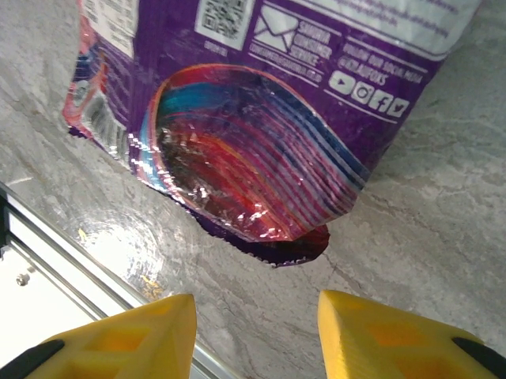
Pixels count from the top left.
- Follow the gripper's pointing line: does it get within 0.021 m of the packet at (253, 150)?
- no
